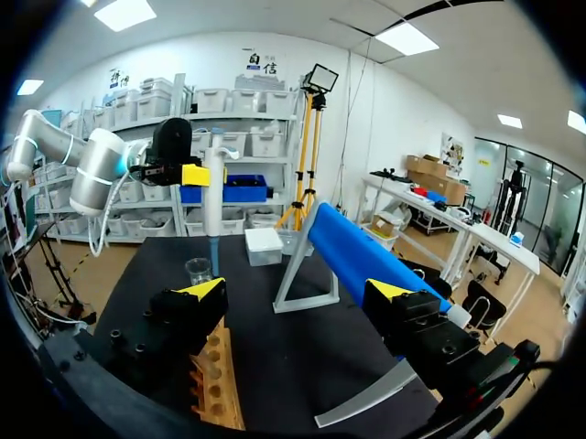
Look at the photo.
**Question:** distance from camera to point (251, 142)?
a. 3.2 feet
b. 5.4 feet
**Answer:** b. 5.4 feet

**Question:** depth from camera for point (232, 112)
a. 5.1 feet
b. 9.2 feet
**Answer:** a. 5.1 feet

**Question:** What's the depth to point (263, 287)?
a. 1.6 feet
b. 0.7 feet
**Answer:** a. 1.6 feet

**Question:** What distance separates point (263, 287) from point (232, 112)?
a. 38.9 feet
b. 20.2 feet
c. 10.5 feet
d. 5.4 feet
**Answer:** d. 5.4 feet

